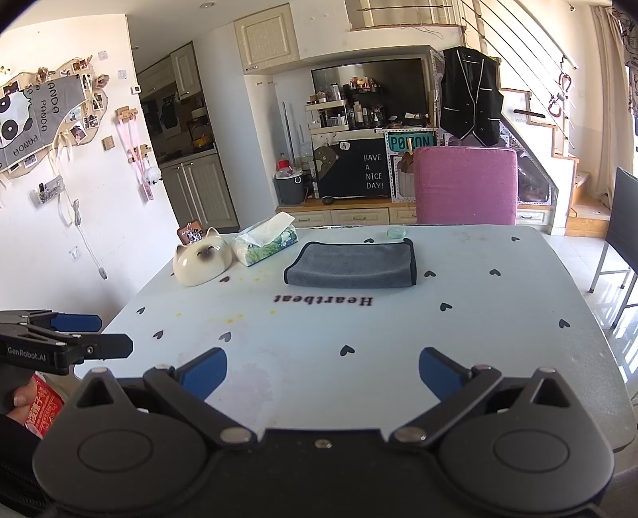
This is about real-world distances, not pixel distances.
[request] Quick check: how far is pixel (412, 148) from pixel (332, 73)? Tell me briefly.
[reply] Roughly 1.009m.
[request] Tell me which of pixel (337, 71) and pixel (243, 292) sits nearer to the lens. Tell me briefly.
[reply] Looks like pixel (243, 292).
[request] Work out how far pixel (265, 232) is from the camera's viewpoint. Answer in a sentence.
[reply] It's roughly 0.827m from the lens.
[request] What distance separates pixel (332, 73) from the camera? Answer in a sentence.
[reply] I'd estimate 2.130m.
